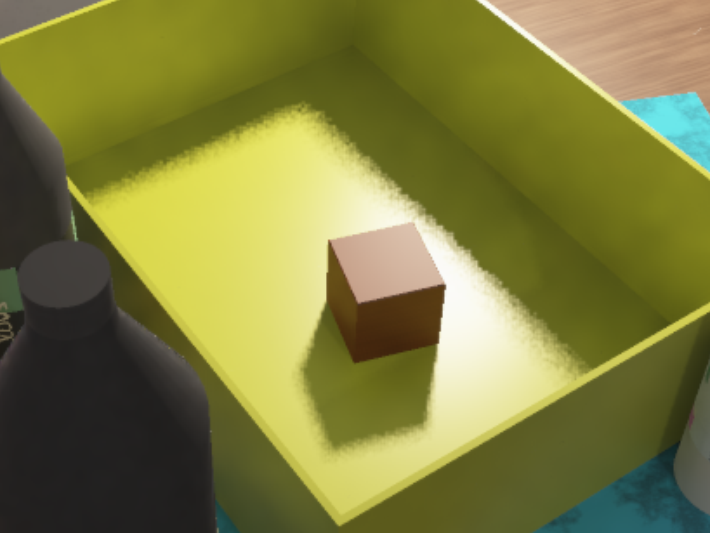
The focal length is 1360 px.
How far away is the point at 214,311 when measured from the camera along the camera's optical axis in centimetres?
83.3

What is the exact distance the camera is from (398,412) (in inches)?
30.94

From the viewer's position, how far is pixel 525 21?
3.450 ft

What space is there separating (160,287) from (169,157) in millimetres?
121

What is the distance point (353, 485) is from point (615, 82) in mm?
407

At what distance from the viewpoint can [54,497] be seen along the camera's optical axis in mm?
458

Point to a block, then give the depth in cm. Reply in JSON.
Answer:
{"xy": [384, 292], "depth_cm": 77.6}

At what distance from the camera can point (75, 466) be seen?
45.4 cm

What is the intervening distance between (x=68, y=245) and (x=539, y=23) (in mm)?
676

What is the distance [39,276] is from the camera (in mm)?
432

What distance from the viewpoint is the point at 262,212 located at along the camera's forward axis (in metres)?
0.894

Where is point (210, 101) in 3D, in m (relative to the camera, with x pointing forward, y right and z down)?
(0.965, -0.103, -0.118)

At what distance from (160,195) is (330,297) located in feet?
0.496

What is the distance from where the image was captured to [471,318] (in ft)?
2.746

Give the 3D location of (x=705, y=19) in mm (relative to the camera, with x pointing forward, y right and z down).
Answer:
(1059, 268, -189)
